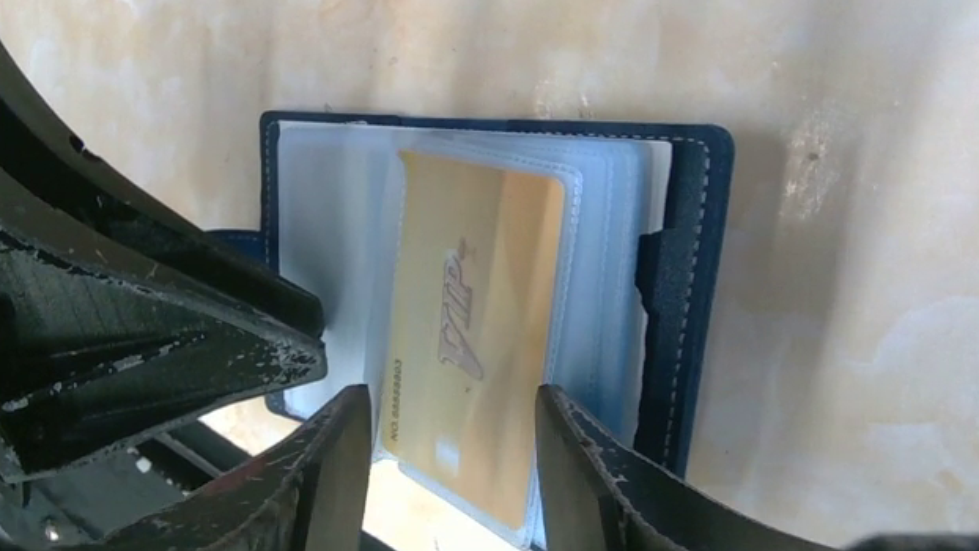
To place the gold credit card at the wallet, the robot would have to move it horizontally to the right in the image.
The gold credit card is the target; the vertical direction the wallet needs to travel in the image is down.
